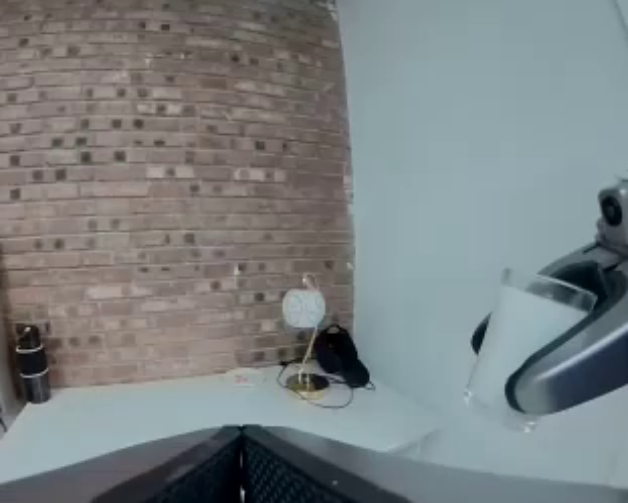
**I'd like the distance from the camera to point [223, 316].**
Depth: 1068 mm.

**How far does the camera sit from point [318, 55]?**
Estimated at 1280 mm.

**distance from camera to point [140, 47]?**
The depth is 905 mm.

**I'd like the distance from the camera to point [112, 362].**
About 857 mm.

**Based on this photo, what's the distance between point [85, 219] and point [112, 362]?**
Best guess: 512 mm.

**Point [85, 219] and point [271, 75]: how much farther off is the second one?**
343 mm, approximately.

